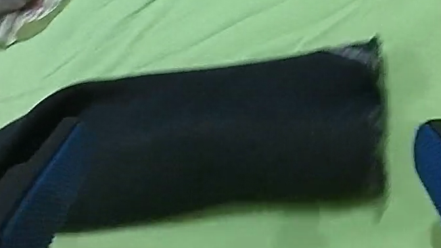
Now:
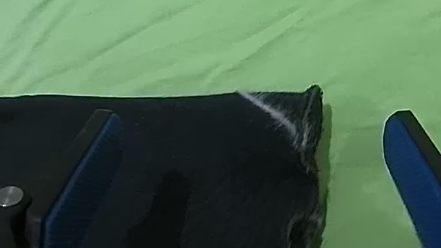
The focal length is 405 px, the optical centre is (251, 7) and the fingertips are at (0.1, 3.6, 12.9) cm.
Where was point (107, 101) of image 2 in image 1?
[217, 67]
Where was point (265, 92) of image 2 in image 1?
[342, 45]
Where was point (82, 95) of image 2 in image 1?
[191, 70]
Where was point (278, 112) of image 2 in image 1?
[353, 54]
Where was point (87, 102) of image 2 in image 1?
[197, 74]
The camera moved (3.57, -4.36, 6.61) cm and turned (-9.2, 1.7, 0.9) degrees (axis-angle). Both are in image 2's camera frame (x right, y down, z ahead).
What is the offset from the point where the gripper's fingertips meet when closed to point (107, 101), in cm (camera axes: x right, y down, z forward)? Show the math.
In image 1: (217, 67)
Lens distortion: noticeable, but triangulation still works here
With the camera's turn undone = (217, 67) rotated by (9.2, -1.7, -0.9) degrees = (206, 2)
Disparity in x = 206 - 107 = 99 px
Pixels from centre = 206 - 251 = -45 px
Depth = (focal length * move right - pixels from centre * move ahead) / disparity = (405 * 3.57 - (-45) * 6.61) / 99 = (1445.85 - (-297.45)) / 99 = 1743.3 / 99 = 17.6 cm
Right of the camera: about -6.7 cm
Down from the camera: about 4.4 cm
Offset = (right, down, depth) - fingertips = (-6.7, 4.4, 17.6) - (0.1, 3.6, 12.9) = (-6.8, 0.8, 4.7) cm
Would closing now pinch that exact spot? no
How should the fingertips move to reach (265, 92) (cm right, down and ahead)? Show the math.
In image 1: (342, 45)
Lens distortion: small
With the camera's turn undone = (342, 45) rotated by (9.2, -1.7, -0.9) degrees = (329, -22)
Disparity in y = -22 - 92 = -114 px
Pixels from centre = -22 - 7 = -29 px
Depth = (focal length * move down - pixels from centre * move ahead) / disparity = (405 * (-4.36) - (-29) * 6.61) / (-114) = (-1765.8 - (-191.69)) / (-114) = -1574.11 / (-114) = 13.8 cm
Right of the camera = (x - centre x) * depth / focal length = (265 - 251) * 13.8 / 405 = 0.5 cm
Down from the camera = (y - centre y) * depth / focal length = (92 - 7) * 13.8 / 405 = 2.9 cm
Offset = (right, down, depth) - fingertips = (0.5, 2.9, 13.8) - (0.1, 3.6, 12.9) = (0.4, -0.7, 0.9) cm
Would closing now pinch that exact spot? maybe
